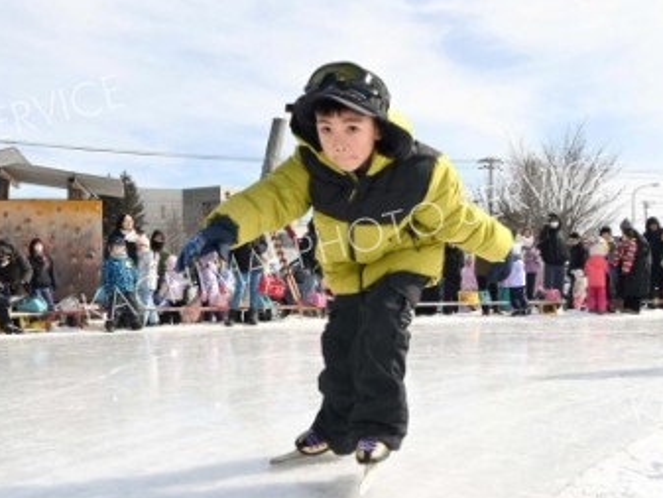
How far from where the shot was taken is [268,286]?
511 inches

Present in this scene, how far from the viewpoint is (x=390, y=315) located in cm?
275

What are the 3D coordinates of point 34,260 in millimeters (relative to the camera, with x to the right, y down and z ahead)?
(-4187, 168, 11388)

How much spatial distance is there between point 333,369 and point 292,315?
10.5 m

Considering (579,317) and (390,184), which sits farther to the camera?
(579,317)

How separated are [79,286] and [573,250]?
903cm

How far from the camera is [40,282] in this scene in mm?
11404

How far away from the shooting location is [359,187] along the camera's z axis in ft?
9.16

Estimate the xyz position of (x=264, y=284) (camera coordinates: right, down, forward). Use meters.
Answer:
(-1.04, 0.56, 12.50)

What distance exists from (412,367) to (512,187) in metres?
34.1

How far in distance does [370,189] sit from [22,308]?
9246 millimetres

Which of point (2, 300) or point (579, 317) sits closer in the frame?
point (2, 300)

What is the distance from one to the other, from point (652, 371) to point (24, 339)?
6.92 m

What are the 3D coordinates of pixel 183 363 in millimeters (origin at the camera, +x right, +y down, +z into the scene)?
(-1180, 916, 6407)

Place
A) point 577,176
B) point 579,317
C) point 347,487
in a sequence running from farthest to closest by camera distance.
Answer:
point 577,176 > point 579,317 > point 347,487

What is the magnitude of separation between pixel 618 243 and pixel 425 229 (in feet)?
38.2

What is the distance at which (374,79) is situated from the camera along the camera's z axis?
2663 mm

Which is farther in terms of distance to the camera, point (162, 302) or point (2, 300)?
point (162, 302)

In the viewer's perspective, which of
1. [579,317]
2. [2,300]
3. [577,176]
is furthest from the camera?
[577,176]

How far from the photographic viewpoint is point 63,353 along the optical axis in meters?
7.46

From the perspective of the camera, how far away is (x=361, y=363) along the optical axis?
2.72 m

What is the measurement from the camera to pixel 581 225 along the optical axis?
1442 inches

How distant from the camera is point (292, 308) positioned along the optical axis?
42.7 ft
